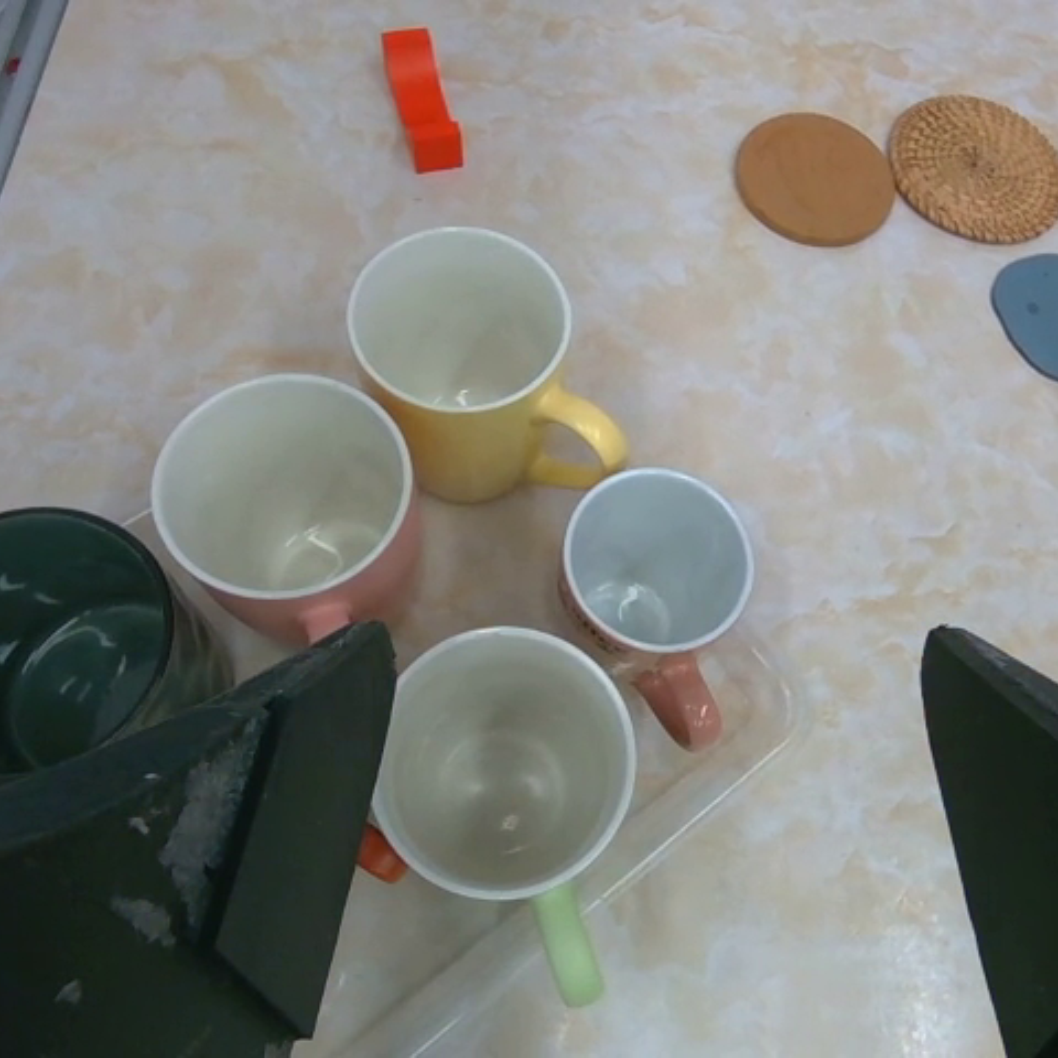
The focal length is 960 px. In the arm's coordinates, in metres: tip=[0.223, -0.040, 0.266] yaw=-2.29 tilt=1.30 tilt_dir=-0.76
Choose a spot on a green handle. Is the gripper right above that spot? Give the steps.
Green handle: at (554, 904)
Going straight down, the gripper lands at: (570, 825)
Gap right in the picture ≈ -0.006 m
Gap up in the picture ≈ -0.028 m
Picture right, in the arm's axes = (cos(yaw), sin(yaw)) = (cos(-2.29), sin(-2.29)) = (-0.659, -0.752)
Picture up, in the arm's axes = (-sin(yaw), cos(yaw)) = (0.752, -0.659)
Move = gap right × picture right + gap up × picture up = -0.006 × (-0.659, -0.752) + (-0.028) × (0.752, -0.659) = (-0.017, 0.023) m
Target = tip + move = (0.223, -0.040) + (-0.017, 0.023) = (0.206, -0.017) m
Distance to move = √((-0.017)² + 0.023²) = 0.029 m
Lined up (within 0.02 m)? 0.029 ≥ 0.02, so no
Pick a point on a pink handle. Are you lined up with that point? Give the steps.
Pink handle: at (671, 684)
Going straight down, the gripper lands at: (570, 825)
Gap right in the picture ≈ 0.033 m
Gap up in the picture ≈ 0.047 m
Picture right, in the arm's axes = (cos(yaw), sin(yaw)) = (cos(-2.29), sin(-2.29)) = (-0.659, -0.752)
Picture up, in the arm's axes = (-sin(yaw), cos(yaw)) = (0.752, -0.659)
Move = gap right × picture right + gap up × picture up = 0.033 × (-0.659, -0.752) + 0.047 × (0.752, -0.659) = (0.014, -0.056) m
Target = tip + move = (0.223, -0.040) + (0.014, -0.056) = (0.237, -0.096) m
Distance to move = √(0.014² + (-0.056)²) = 0.058 m
Lined up (within 0.02 m)? 0.058 ≥ 0.02, so no
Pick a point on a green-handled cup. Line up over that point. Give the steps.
Green-handled cup: at (508, 759)
Going straight down, the gripper lands at: (570, 825)
Gap right in the picture ≈ -0.023 m
Gap up in the picture ≈ 0.031 m
Picture right, in the arm's axes = (cos(yaw), sin(yaw)) = (cos(-2.29), sin(-2.29)) = (-0.659, -0.752)
Picture up, in the arm's axes = (-sin(yaw), cos(yaw)) = (0.752, -0.659)
Move = gap right × picture right + gap up × picture up = -0.023 × (-0.659, -0.752) + 0.031 × (0.752, -0.659) = (0.038, -0.003) m
Target = tip + move = (0.223, -0.040) + (0.038, -0.003) = (0.261, -0.043) m
Distance to move = √(0.038² + (-0.003)²) = 0.038 m
Lined up to begin with (within 0.02 m)? 0.038 ≥ 0.02, so no
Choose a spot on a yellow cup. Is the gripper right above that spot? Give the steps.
Yellow cup: at (457, 298)
Going straight down, the gripper lands at: (570, 825)
Gap right in the picture ≈ -0.054 m
Gap up in the picture ≈ 0.200 m
Picture right, in the arm's axes = (cos(yaw), sin(yaw)) = (cos(-2.29), sin(-2.29)) = (-0.659, -0.752)
Picture up, in the arm's axes = (-sin(yaw), cos(yaw)) = (0.752, -0.659)
Move = gap right × picture right + gap up × picture up = -0.054 × (-0.659, -0.752) + 0.200 × (0.752, -0.659) = (0.186, -0.091) m
Target = tip + move = (0.223, -0.040) + (0.186, -0.091) = (0.409, -0.131) m
Distance to move = √(0.186² + (-0.091)²) = 0.207 m
Lined up (within 0.02 m)? 0.207 ≥ 0.02, so no
